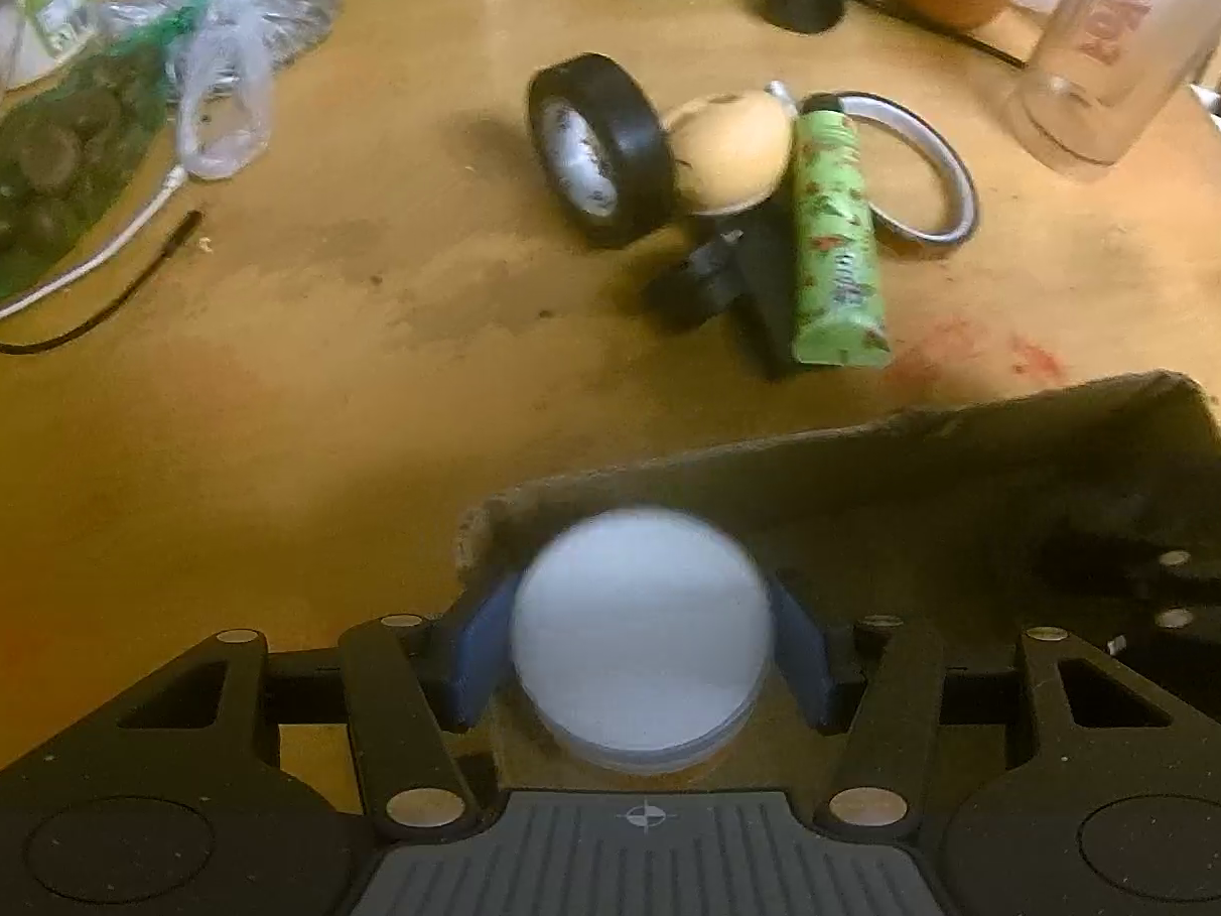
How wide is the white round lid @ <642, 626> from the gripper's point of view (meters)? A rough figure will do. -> 0.04
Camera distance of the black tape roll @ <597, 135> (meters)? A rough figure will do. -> 0.23
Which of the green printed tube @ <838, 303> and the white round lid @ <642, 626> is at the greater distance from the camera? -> green printed tube
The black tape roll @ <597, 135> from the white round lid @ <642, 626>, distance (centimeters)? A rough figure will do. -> 17
